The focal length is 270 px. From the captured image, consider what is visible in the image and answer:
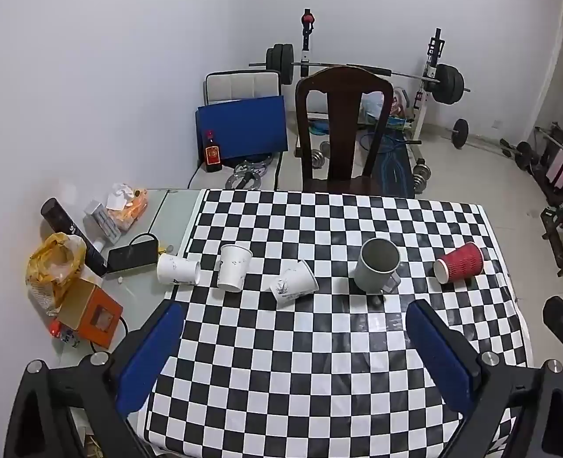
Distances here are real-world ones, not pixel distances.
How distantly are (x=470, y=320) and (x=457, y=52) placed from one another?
2.35 metres

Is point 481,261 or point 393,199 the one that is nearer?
point 481,261

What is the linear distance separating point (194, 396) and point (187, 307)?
20.5 centimetres

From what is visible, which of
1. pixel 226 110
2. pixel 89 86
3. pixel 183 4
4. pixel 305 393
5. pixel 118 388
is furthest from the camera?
pixel 226 110

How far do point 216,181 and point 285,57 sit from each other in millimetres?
1096

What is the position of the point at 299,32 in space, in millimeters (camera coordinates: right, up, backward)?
(126, 1573, -1749)

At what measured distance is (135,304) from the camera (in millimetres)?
574

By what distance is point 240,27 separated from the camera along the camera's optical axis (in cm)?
156.5

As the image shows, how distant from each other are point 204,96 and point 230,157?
1.243 ft

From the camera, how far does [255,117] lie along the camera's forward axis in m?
1.28

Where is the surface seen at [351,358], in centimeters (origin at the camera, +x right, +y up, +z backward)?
(13.9, -26.2, -48.8)

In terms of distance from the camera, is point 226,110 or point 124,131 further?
point 226,110

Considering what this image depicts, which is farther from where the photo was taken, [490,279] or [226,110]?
[226,110]

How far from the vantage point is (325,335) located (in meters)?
0.52

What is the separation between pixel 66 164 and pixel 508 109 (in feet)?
11.22

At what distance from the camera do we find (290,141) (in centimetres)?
224.0

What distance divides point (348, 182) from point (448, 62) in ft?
5.70

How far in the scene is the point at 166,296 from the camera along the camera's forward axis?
589mm

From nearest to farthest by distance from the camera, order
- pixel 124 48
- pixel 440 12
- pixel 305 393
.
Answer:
pixel 305 393
pixel 124 48
pixel 440 12

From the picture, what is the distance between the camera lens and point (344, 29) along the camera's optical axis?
5.539ft

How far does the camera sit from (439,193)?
181.0 centimetres

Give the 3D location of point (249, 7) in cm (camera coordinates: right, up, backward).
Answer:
(-27.9, 173.5, -159.3)

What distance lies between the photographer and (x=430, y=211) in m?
0.72
